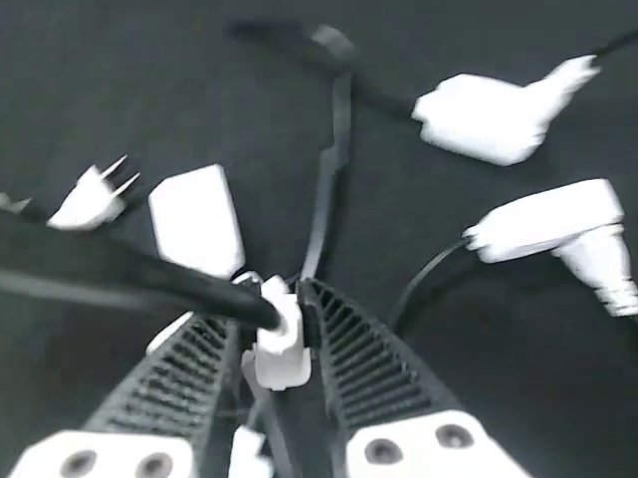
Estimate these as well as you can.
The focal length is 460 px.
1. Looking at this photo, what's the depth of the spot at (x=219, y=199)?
About 8.2 in
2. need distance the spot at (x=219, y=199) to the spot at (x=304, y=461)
About 4.7 in
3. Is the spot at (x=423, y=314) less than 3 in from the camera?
No
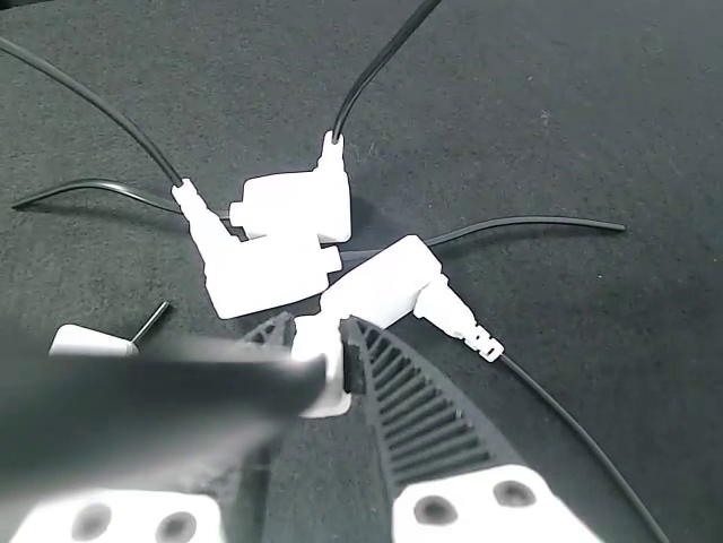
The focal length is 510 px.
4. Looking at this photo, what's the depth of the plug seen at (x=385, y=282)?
About 7.9 in
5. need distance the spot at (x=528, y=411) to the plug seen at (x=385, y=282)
About 2.9 in
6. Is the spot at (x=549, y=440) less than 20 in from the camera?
Yes
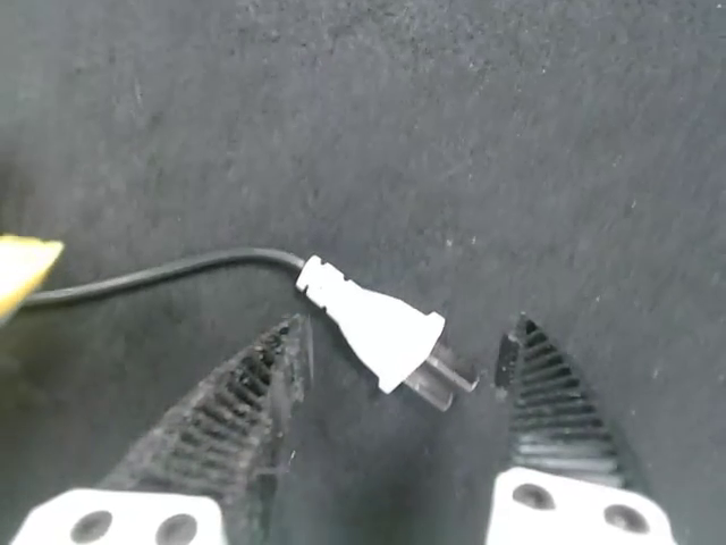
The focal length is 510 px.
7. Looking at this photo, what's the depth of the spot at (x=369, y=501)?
About 5.8 in
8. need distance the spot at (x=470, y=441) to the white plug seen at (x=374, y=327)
About 2.0 in
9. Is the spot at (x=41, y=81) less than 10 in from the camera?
Yes
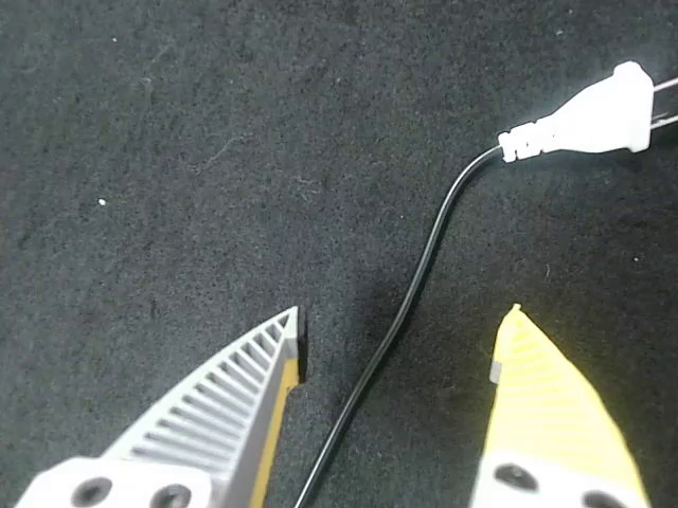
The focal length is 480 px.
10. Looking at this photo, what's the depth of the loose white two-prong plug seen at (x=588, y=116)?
About 5.3 in
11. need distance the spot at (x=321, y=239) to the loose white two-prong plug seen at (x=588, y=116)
About 3.3 in
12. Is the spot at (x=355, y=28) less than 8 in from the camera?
Yes
